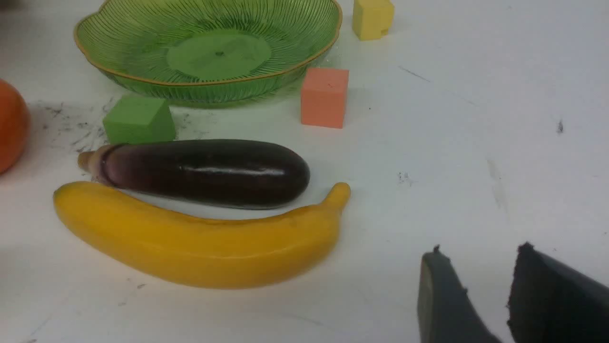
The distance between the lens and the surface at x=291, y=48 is 449 millimetres.
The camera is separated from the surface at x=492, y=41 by 470 millimetres.
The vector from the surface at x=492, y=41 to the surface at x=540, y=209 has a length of 244 millimetres.
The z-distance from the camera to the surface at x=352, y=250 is 271 millimetres.
